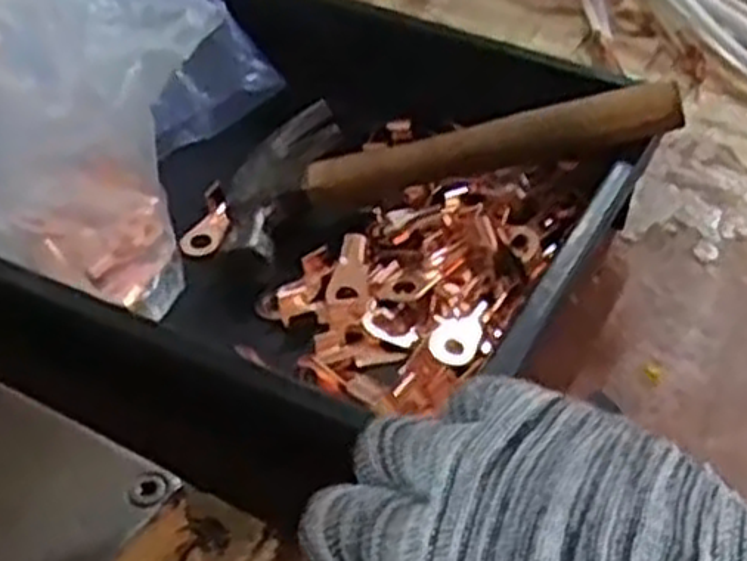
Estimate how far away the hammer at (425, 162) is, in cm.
49.2
